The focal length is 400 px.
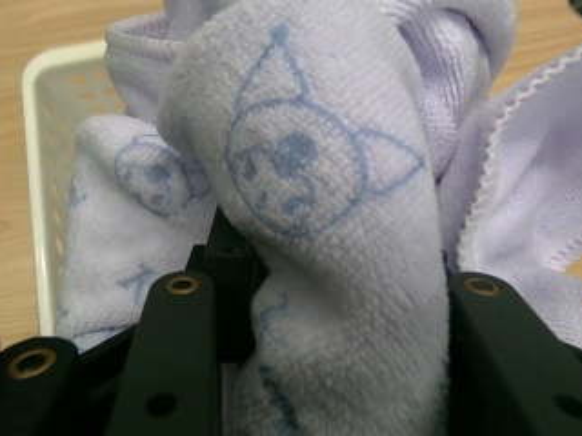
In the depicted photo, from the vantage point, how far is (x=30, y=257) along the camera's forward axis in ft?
0.819

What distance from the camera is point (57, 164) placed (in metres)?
0.205

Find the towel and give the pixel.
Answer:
(337,237)

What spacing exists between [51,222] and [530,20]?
1.293 feet

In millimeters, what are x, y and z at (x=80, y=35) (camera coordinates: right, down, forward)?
(-162, -141, 292)

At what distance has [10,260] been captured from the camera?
0.248m

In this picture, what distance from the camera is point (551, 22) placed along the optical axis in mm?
346

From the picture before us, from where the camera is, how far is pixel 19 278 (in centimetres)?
24.6

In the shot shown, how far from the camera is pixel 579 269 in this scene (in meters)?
0.294

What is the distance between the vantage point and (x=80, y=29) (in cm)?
29.4

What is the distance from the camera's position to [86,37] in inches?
11.53

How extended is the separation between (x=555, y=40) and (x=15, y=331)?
464 mm

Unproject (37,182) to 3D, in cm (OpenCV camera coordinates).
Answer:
(-12.2, -1.7, 18.2)
